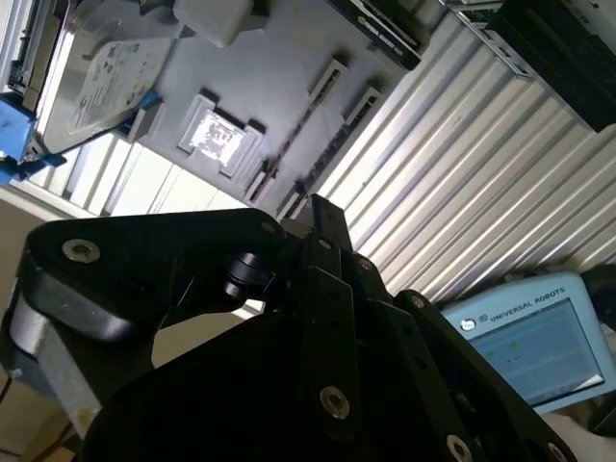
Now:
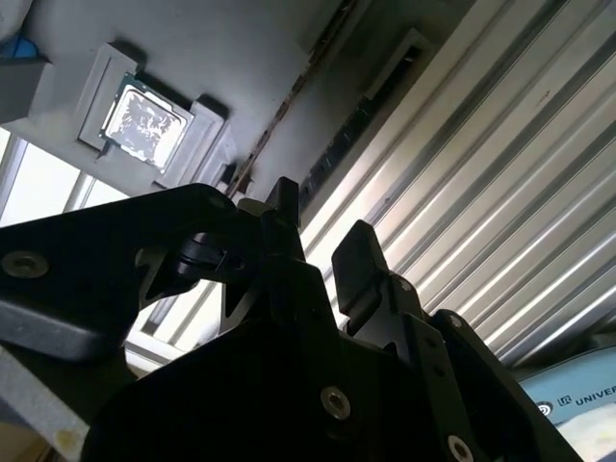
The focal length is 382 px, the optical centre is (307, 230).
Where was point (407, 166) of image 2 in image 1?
[374, 163]
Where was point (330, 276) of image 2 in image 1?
hidden
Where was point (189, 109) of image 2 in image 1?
[243, 129]
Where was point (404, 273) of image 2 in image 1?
[375, 232]
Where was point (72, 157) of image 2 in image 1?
[173, 157]
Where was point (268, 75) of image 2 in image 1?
[289, 109]
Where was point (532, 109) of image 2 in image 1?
[451, 128]
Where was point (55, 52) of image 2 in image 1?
[166, 95]
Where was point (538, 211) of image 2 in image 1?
[460, 191]
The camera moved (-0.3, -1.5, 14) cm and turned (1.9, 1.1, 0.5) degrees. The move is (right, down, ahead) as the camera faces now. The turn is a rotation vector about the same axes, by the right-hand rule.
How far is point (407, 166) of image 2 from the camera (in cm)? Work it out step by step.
In image 1: (374, 163)
Lens distortion: small
Corrected for the turn = (374, 163) rotated by (-1.9, -1.1, -0.5) degrees = (366, 176)
Shift in x = 366 - 407 = -41 px
Pixels from centre = 366 - 307 = 59 px
Depth = (focal length * move right - pixels from centre * move ahead) / shift = (382 * (-0.3) - 59 * 14) / (-41) = (-114.6 - 826) / (-41) = -940.6 / (-41) = 22.9 cm
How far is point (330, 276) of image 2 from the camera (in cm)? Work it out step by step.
In image 1: hidden, so can't triangulate
Estimated depth: about 26.1 cm
